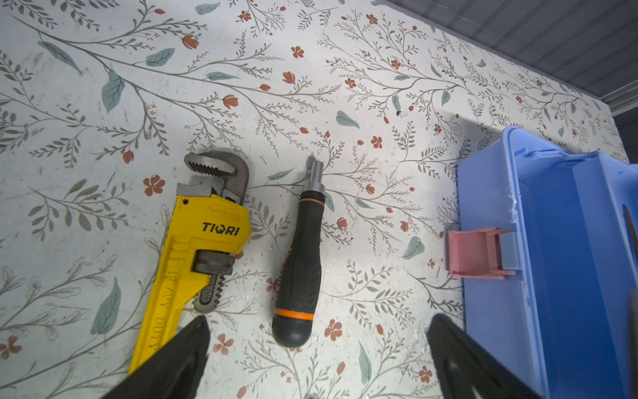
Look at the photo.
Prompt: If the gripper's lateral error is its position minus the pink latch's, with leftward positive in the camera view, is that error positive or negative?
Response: positive

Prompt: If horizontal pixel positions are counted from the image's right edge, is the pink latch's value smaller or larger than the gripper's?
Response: smaller

